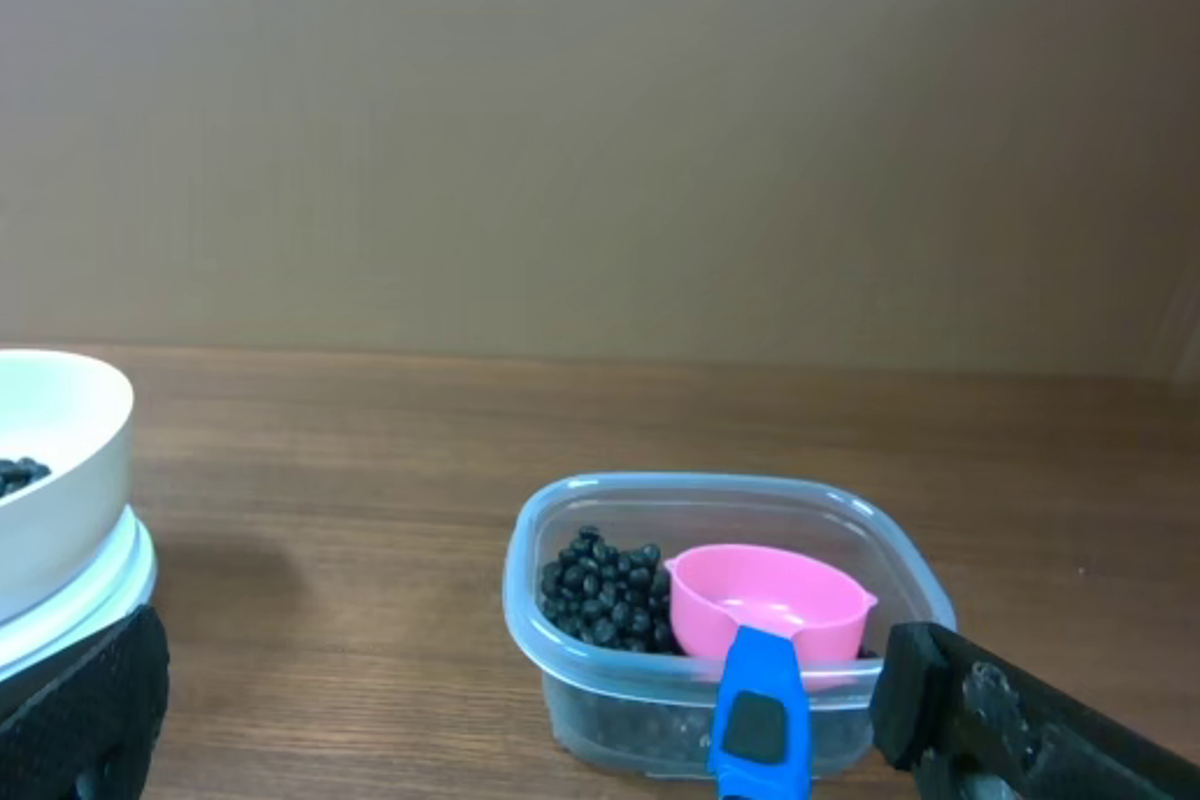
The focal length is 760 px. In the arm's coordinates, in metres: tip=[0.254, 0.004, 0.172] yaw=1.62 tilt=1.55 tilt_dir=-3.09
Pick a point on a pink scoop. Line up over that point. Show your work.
Pink scoop: at (766, 589)
Where the gripper would land: below the image
Gap right in the image ~ 0.101 m
Gap up in the image ~ 0.180 m
Image right, in the arm's axes = (cos(yaw), sin(yaw)) = (cos(1.62), sin(1.62)) = (-0.049, 0.999)
Image up, in the arm's axes = (-sin(yaw), cos(yaw)) = (-0.999, -0.049)
Move = gap right * image right + gap up * image up = 0.101 * (-0.049, 0.999) + 0.180 * (-0.999, -0.049) = (-0.185, 0.092) m
New position = tip + move = (0.254, 0.004) + (-0.185, 0.092) = (0.069, 0.096) m
Length of the move = sqrt((-0.185)**2 + 0.092**2) = 0.207 m
Lined up before the move (within 0.02 m)? 0.207 >= 0.02, so no
